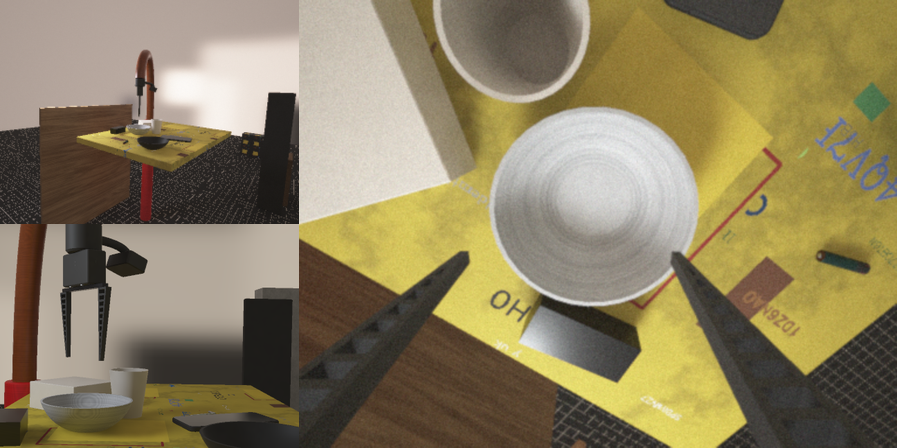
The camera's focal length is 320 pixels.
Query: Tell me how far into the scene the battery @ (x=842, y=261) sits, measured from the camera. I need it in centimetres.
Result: 26.3 cm
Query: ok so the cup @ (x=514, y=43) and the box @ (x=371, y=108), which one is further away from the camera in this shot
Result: The cup
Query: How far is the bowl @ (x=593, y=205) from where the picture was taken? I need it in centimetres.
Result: 24.7 cm
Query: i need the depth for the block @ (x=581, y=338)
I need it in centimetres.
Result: 25.6 cm
